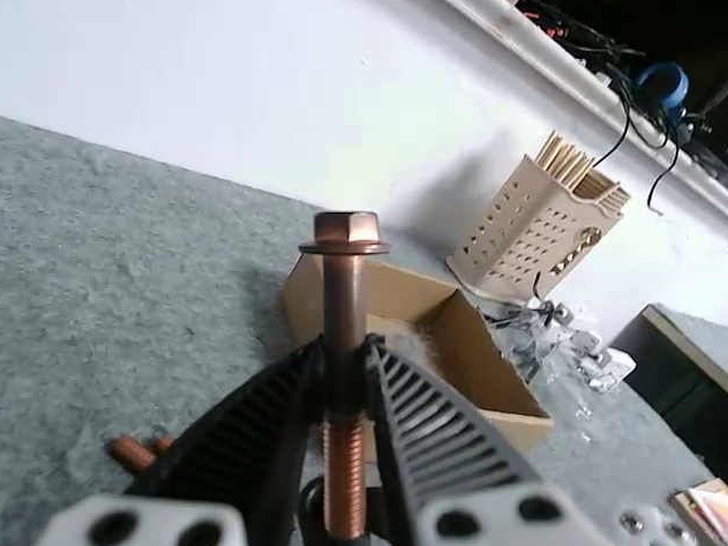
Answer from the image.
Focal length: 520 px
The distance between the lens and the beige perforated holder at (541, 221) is 56.7 cm.
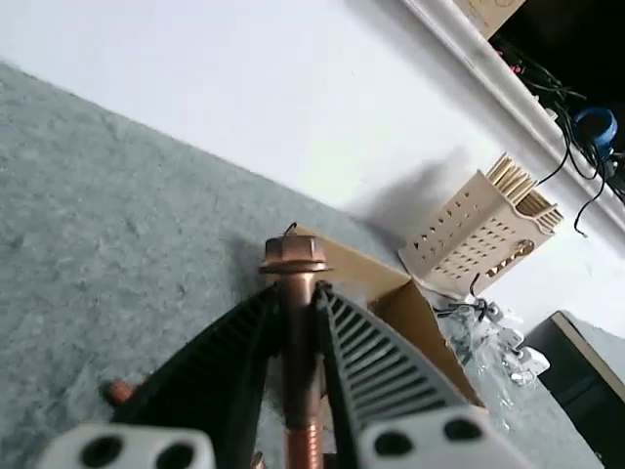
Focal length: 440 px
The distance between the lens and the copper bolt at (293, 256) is 11.0 cm.
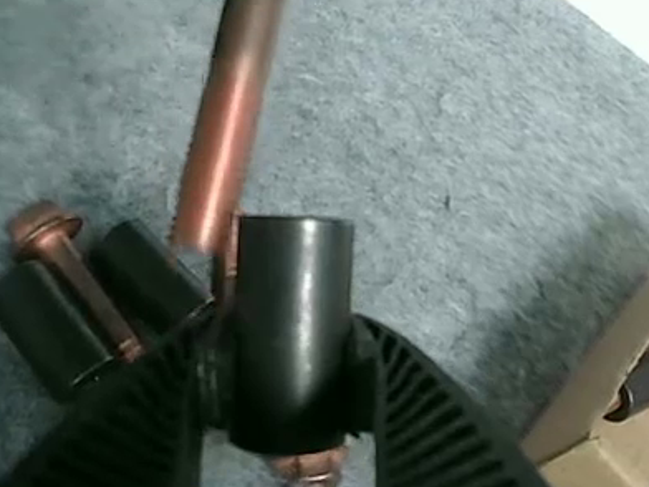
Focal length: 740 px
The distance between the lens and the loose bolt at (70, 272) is 19.2 cm.
